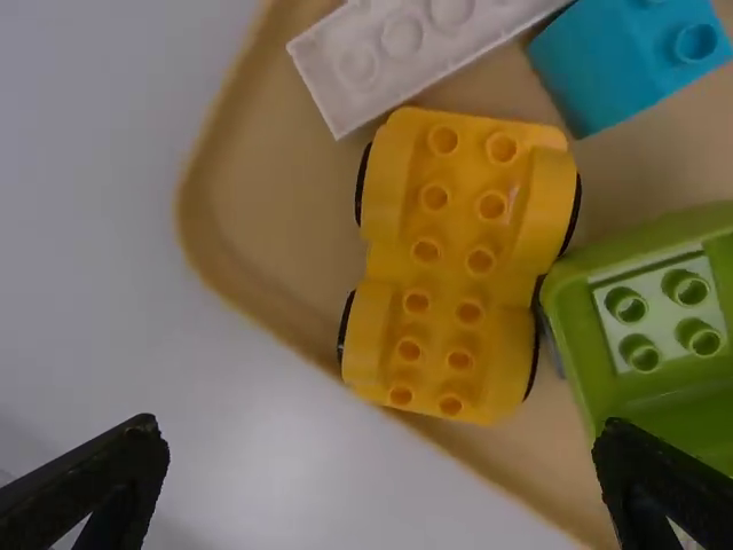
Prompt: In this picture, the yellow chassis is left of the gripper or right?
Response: right

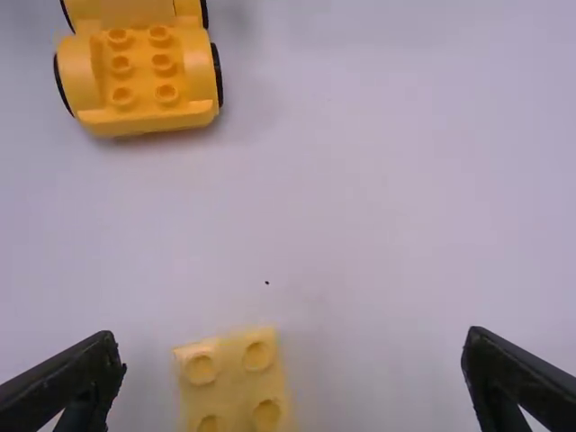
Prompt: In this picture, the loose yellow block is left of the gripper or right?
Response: left

